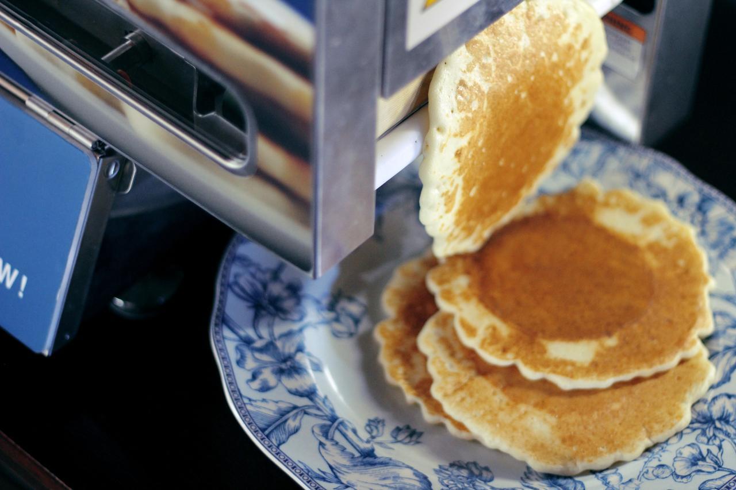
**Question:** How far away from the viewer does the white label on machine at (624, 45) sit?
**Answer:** roughly 66.7 cm

